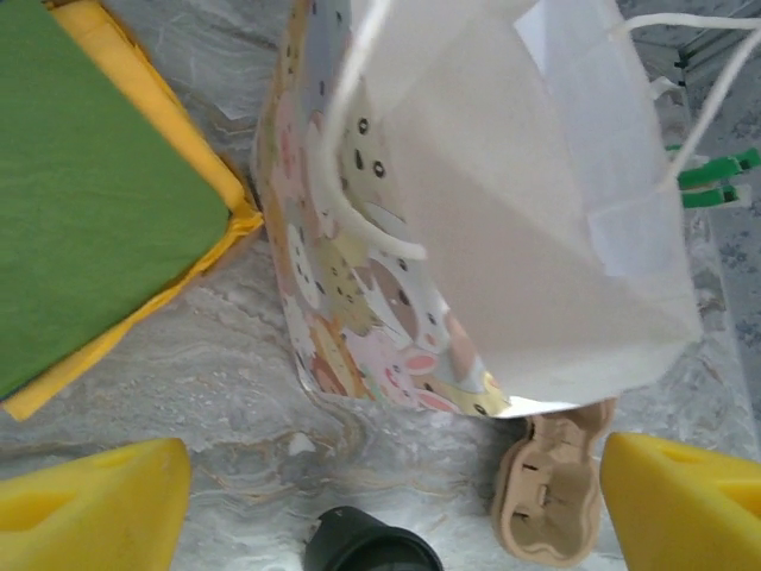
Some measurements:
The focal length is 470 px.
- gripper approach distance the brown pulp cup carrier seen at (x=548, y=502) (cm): 24.9
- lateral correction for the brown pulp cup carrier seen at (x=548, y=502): right
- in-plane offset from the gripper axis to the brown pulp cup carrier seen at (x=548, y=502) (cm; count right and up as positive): 15.4, -31.3
